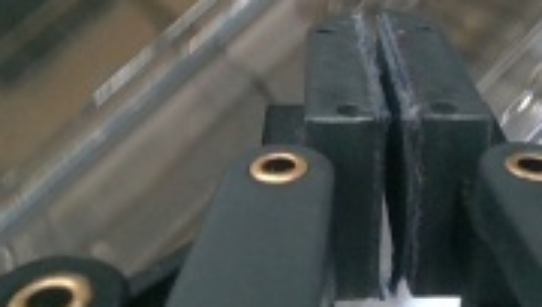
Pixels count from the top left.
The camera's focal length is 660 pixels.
Please give distance of the box located at (194,22) from the point at (236,49).
Around 0.010 meters.
The point at (441,10) from the point at (70,290), distance?
Around 0.116 meters.
Between the point at (254,242) and the point at (438,88), how far is it?
Around 0.038 meters.
